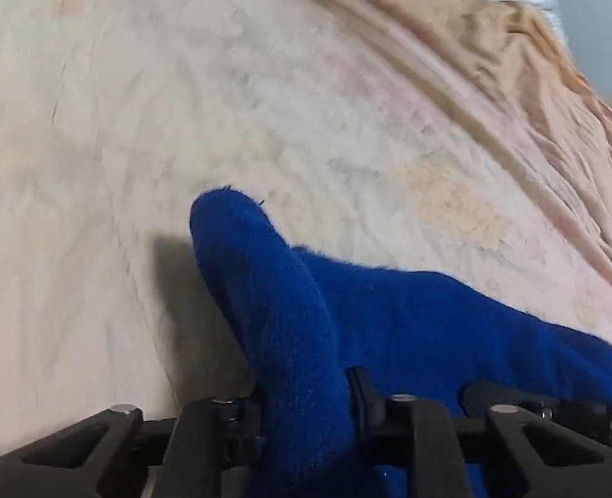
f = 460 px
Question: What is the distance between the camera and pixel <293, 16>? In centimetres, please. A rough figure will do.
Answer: Roughly 42 cm.

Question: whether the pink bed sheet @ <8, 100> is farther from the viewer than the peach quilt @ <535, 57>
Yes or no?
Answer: no

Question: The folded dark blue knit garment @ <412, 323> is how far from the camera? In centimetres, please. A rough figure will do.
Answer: 20 cm.

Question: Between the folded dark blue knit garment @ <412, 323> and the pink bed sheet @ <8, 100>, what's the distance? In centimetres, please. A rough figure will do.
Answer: They're about 22 cm apart.

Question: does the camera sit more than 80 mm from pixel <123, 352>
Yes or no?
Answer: yes

